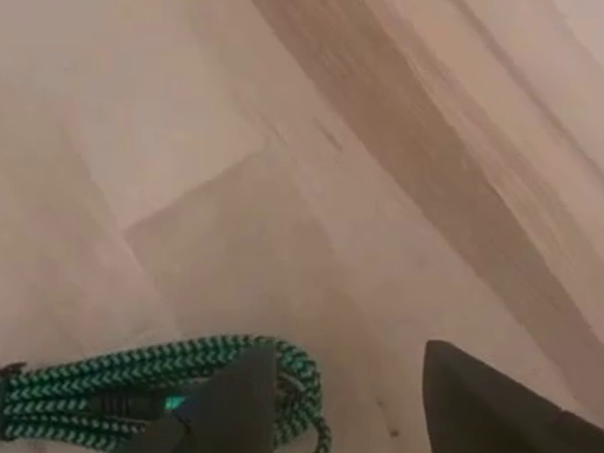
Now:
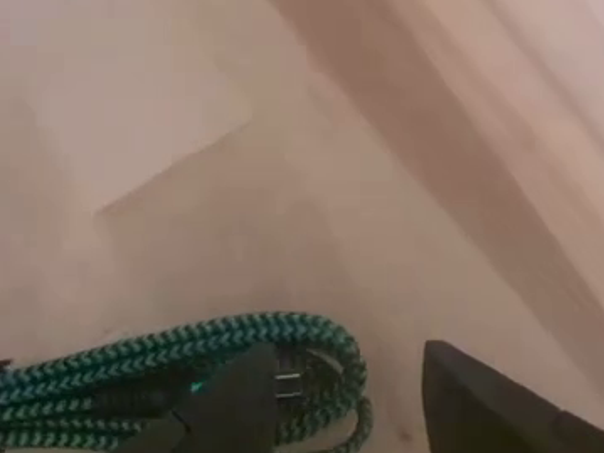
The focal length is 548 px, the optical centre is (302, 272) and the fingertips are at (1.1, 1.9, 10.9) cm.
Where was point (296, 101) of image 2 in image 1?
[303, 133]
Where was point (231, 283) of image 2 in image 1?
[240, 293]
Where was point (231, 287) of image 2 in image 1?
[240, 296]
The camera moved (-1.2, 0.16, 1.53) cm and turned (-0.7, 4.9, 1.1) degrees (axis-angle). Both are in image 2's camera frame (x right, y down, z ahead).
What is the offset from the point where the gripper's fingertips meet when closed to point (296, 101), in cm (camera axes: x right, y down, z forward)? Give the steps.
Same point in image 1: (303, 133)
Lens distortion: small
Without the rotation = (303, 133) rotated by (0.7, -4.9, -1.1) degrees = (253, 126)
Disparity in x = 253 - 296 = -43 px
Pixels from centre = 253 - 302 = -49 px
Depth = (focal length * move right - pixels from centre * move ahead) / disparity = (548 * (-1.2) - (-49) * 1.53) / (-43) = (-657.6 - (-74.97)) / (-43) = -582.63 / (-43) = 13.5 cm
Right of the camera = (x - centre x) * depth / focal length = (296 - 302) * 13.5 / 548 = -0.1 cm
Down from the camera = (y - centre y) * depth / focal length = (101 - 272) * 13.5 / 548 = -4.2 cm
Offset = (right, down, depth) - fingertips = (-0.1, -4.2, 13.5) - (1.1, 1.9, 10.9) = (-1.2, -6.1, 2.6) cm
Would the fingertips close on that exact spot? no
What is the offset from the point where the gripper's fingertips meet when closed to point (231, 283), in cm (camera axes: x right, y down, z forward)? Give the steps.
Same point in image 1: (240, 293)
Lens distortion: small
Without the rotation = (240, 293) rotated by (0.7, -4.9, -1.1) degrees = (192, 288)
Disparity in x = 192 - 231 = -39 px
Pixels from centre = 192 - 302 = -110 px
Depth = (focal length * move right - pixels from centre * move ahead) / disparity = (548 * (-1.2) - (-110) * 1.53) / (-39) = (-657.6 - (-168.3)) / (-39) = -489.3 / (-39) = 12.5 cm
Right of the camera = (x - centre x) * depth / focal length = (231 - 302) * 12.5 / 548 = -1.6 cm
Down from the camera = (y - centre y) * depth / focal length = (283 - 272) * 12.5 / 548 = 0.3 cm
Offset = (right, down, depth) - fingertips = (-1.6, 0.3, 12.5) - (1.1, 1.9, 10.9) = (-2.7, -1.6, 1.6) cm
Would the fingertips close on that exact spot? no
